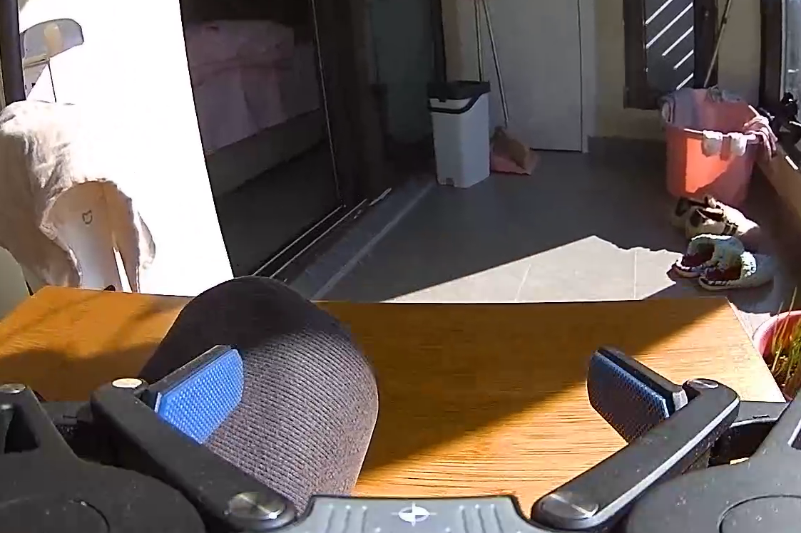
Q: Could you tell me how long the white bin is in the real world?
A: Around 0.42 meters, longest side.
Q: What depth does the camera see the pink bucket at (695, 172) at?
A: The camera is 1.68 meters from the pink bucket at (695, 172).
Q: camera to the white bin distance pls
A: Approximately 2.01 meters.
